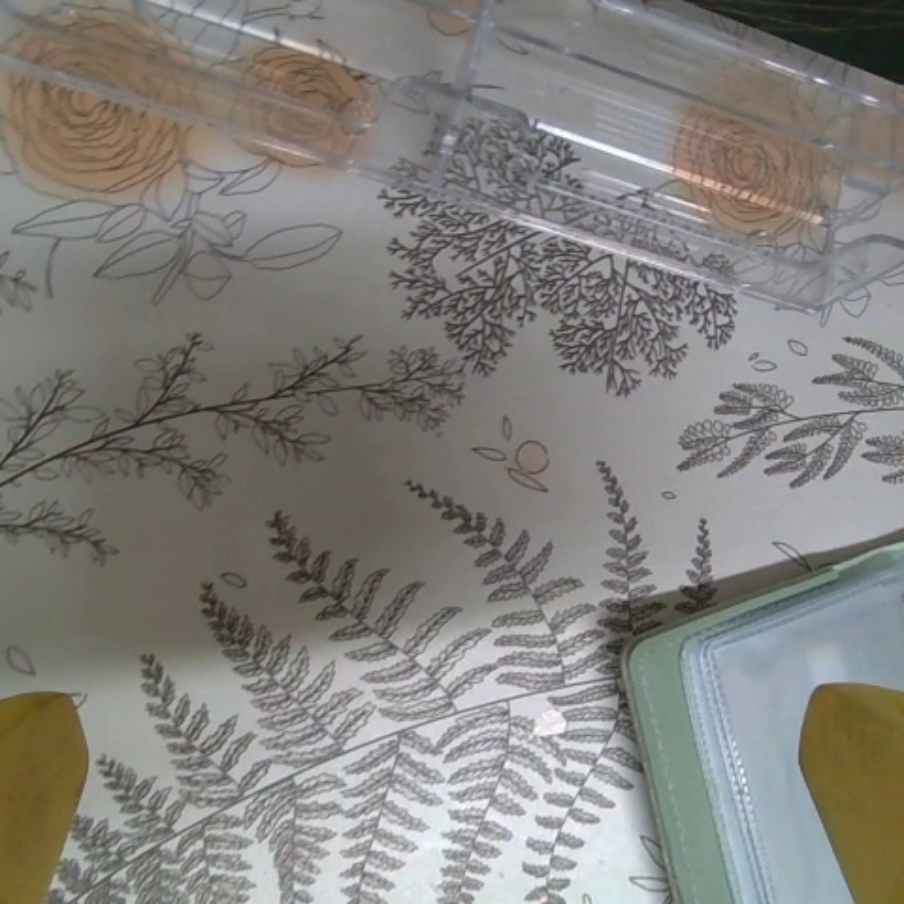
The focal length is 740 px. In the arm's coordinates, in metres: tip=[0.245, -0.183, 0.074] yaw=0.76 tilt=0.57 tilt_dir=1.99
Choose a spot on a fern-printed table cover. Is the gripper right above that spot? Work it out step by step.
Fern-printed table cover: at (319, 471)
Where the gripper would land: (382, 640)
Error right in the image ≈ -0.013 m
Error up in the image ≈ 0.036 m
Image right, in the arm's axes = (cos(yaw), sin(yaw)) = (cos(0.76), sin(0.76)) = (0.725, 0.689)
Image up, in the arm's axes = (-sin(yaw), cos(yaw)) = (-0.689, 0.725)
Move = error right * image right + error up * image up = -0.013 * (0.725, 0.689) + 0.036 * (-0.689, 0.725) = (-0.034, 0.017) m
New position = tip + move = (0.245, -0.183) + (-0.034, 0.017) = (0.211, -0.166) m
Length of the move = sqrt((-0.034)^2 + 0.017^2) = 0.038 m
Lined up (within 0.02 m)? 0.038 >= 0.02, so no
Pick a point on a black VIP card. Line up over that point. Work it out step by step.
Black VIP card: at (891, 38)
Where the gripper would land: (382, 640)
Error right in the image ≈ 0.102 m
Error up in the image ≈ 0.123 m
Image right, in the arm's axes = (cos(yaw), sin(yaw)) = (cos(0.76), sin(0.76)) = (0.725, 0.689)
Image up, in the arm's axes = (-sin(yaw), cos(yaw)) = (-0.689, 0.725)
Move = error right * image right + error up * image up = 0.102 * (0.725, 0.689) + 0.123 * (-0.689, 0.725) = (-0.011, 0.159) m
New position = tip + move = (0.245, -0.183) + (-0.011, 0.159) = (0.234, -0.024) m
Length of the move = sqrt((-0.011)^2 + 0.159^2) = 0.159 m
Lined up already (within 0.02 m)? 0.159 >= 0.02, so no
